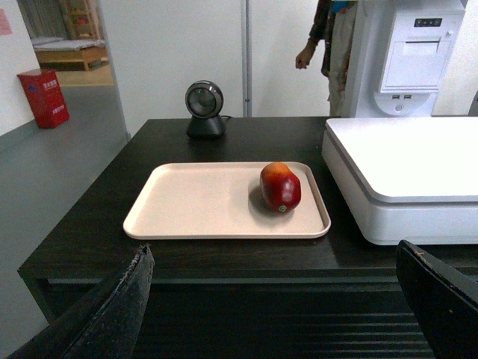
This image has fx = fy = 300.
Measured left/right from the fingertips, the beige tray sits 97 mm left.
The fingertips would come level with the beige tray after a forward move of 348 mm.
